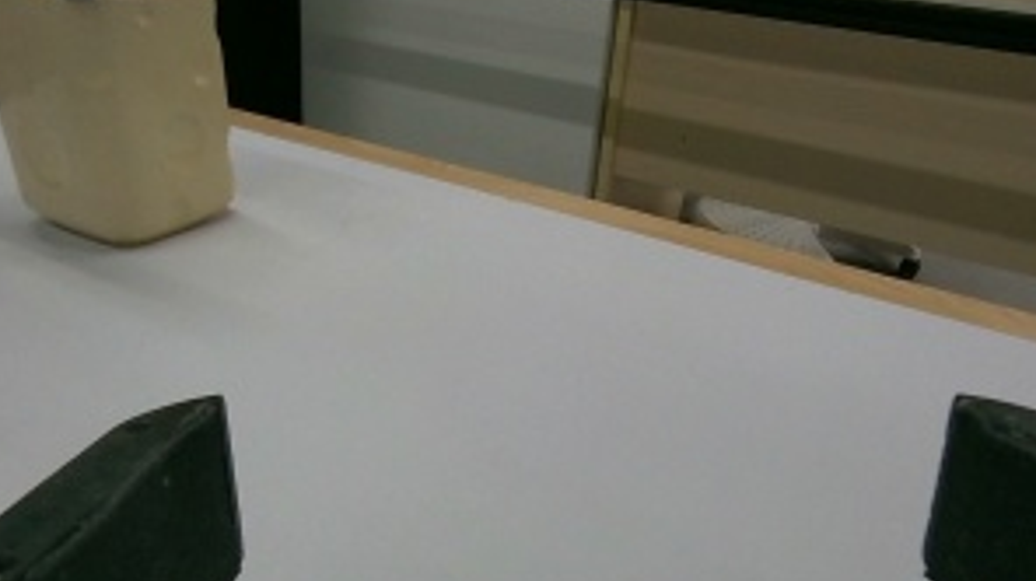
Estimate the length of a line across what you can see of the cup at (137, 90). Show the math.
Real span ≈ 10.2 cm
Endpoints: (1, 121), (223, 72)
Span in the image = √((223 − 1)² + (121 − 72)²) = 227 px
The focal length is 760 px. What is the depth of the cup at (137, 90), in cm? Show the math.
Depth = focal length × real span ÷ span in the image = 760 × 10.2 ÷ 227 = 34.1 cm
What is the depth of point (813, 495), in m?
0.244
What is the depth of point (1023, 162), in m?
1.190
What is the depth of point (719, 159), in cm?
143.7
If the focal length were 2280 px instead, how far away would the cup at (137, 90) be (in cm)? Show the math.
Depth = focal length × real span ÷ span in the image = 2280 × 10.2 ÷ 227 = 102.4 cm
